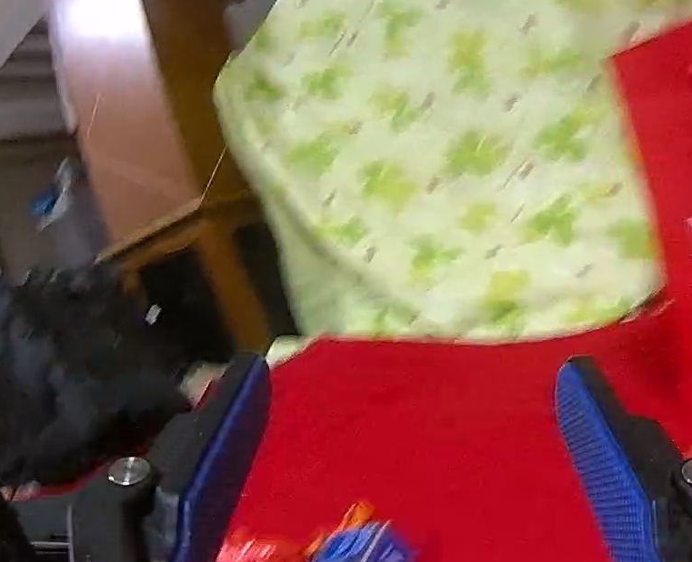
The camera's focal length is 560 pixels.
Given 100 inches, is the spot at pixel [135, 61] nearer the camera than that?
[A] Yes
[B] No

[A] Yes

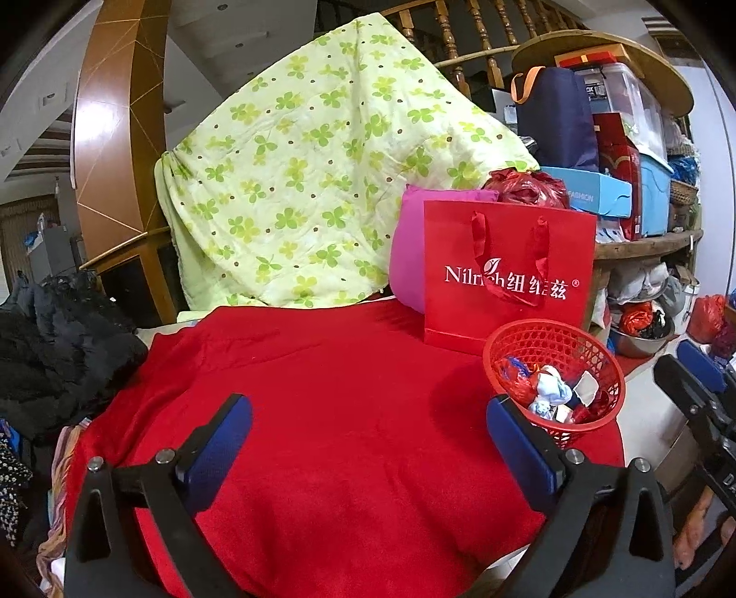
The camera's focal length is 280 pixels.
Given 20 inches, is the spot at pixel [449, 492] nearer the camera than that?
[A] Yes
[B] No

[A] Yes

